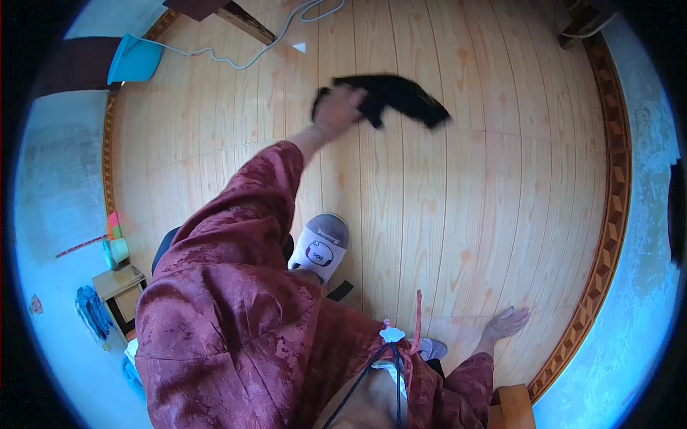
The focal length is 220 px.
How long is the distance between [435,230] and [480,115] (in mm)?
295

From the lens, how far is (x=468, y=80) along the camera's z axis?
15.18 inches

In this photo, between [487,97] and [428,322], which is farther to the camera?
[428,322]

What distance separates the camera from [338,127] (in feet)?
1.440

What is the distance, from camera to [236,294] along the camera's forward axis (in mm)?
126

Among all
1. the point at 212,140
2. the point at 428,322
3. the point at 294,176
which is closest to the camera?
the point at 294,176

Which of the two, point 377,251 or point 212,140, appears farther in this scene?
point 212,140

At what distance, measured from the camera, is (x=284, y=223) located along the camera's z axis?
28.6cm

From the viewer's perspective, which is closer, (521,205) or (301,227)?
(521,205)

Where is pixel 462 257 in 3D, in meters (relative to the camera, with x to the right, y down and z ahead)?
(0.278, 0.106, 0.488)

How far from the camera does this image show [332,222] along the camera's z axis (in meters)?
0.537

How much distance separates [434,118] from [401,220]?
0.252 meters

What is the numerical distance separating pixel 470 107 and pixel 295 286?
49.9 centimetres

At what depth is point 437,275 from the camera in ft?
1.700

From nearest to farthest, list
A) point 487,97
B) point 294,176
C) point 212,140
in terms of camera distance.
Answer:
point 294,176
point 487,97
point 212,140

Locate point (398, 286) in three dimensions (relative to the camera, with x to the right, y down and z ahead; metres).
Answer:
(0.127, 0.192, 0.555)

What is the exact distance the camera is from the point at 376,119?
1.539 feet

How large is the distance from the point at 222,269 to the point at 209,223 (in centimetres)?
8.9

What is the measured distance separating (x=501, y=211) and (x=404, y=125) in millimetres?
308

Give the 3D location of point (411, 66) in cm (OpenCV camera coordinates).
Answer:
(14.2, -34.7, 41.6)

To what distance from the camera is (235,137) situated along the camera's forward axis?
0.586m

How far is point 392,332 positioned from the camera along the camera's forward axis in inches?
9.03

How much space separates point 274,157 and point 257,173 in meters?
0.042
